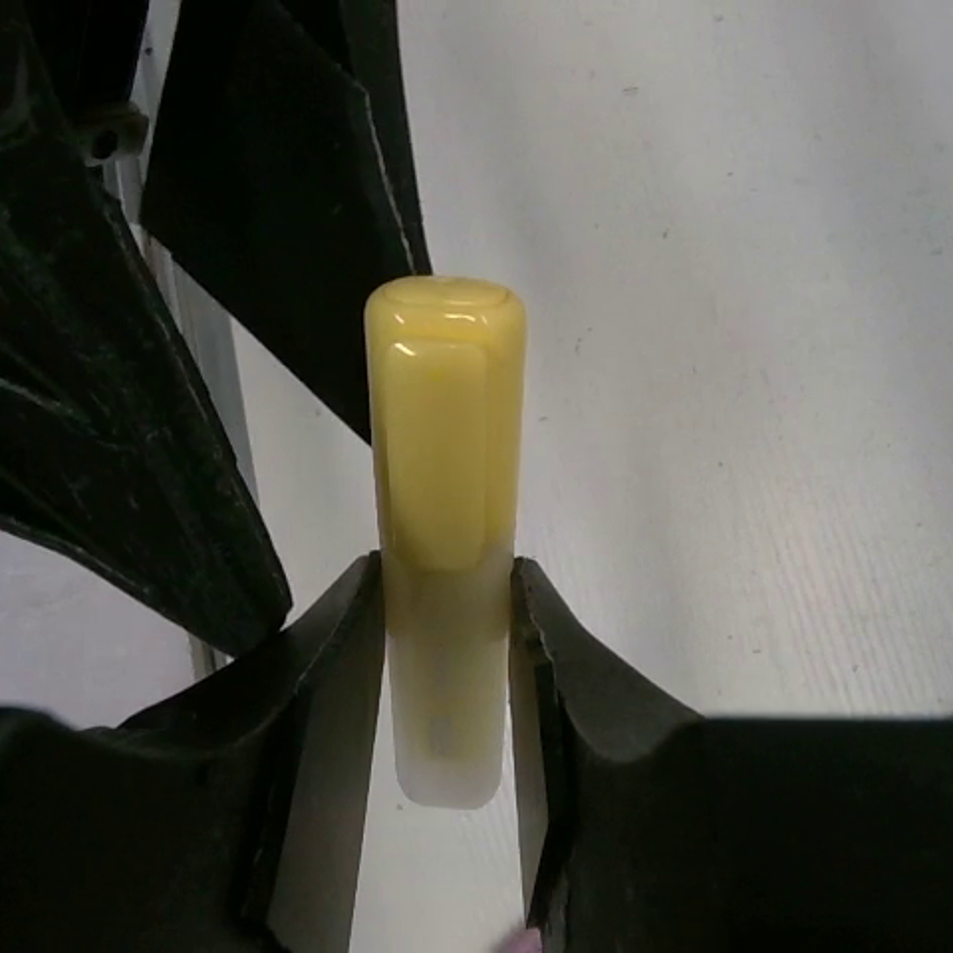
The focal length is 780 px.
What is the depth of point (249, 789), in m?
0.06
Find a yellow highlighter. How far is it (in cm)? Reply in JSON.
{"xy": [443, 457], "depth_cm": 11.5}
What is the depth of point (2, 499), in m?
0.10
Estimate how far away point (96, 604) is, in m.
0.37
